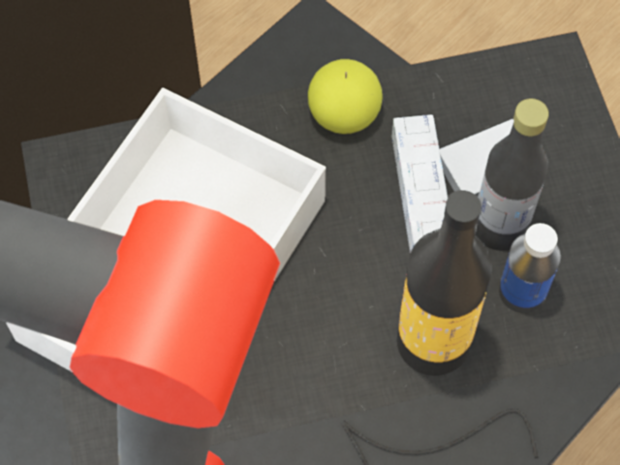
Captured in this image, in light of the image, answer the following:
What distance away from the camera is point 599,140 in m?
1.460

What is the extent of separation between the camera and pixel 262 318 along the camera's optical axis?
1.364 meters

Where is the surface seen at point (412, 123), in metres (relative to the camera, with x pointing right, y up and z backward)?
(0.112, 0.119, -1.425)

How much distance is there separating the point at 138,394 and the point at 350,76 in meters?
0.766

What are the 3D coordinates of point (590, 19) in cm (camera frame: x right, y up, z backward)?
(55.7, 42.3, -259.2)

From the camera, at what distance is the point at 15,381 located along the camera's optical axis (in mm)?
1334

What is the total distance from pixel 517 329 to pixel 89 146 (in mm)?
513

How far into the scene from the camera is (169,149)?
145.2cm

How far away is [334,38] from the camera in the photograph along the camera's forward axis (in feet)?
4.997

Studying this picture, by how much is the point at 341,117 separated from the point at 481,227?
7.57 inches

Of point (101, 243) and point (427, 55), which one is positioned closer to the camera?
point (101, 243)

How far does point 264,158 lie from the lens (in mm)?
1402

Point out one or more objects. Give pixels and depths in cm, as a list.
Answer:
- bottle [530,269]: 128.2 cm

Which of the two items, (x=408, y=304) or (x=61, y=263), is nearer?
(x=61, y=263)

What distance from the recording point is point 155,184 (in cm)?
143.3

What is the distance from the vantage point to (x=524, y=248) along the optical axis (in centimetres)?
127.7

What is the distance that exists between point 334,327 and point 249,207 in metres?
0.167

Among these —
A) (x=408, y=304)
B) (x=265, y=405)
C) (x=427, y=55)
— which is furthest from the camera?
(x=427, y=55)
